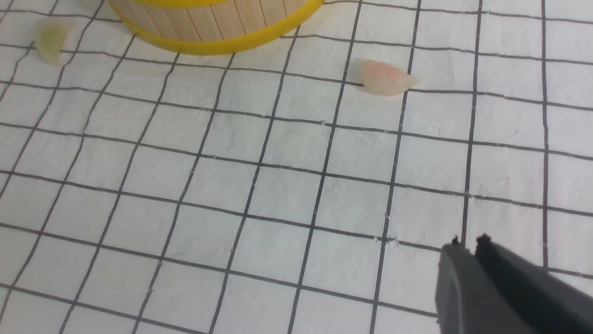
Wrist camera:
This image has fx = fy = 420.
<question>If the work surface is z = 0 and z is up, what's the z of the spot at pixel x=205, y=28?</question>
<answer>2.8 centimetres</answer>
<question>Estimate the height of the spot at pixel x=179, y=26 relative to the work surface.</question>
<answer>3.0 centimetres</answer>
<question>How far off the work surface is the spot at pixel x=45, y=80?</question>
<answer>0.0 centimetres</answer>
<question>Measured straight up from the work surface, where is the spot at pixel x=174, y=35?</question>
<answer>1.9 centimetres</answer>
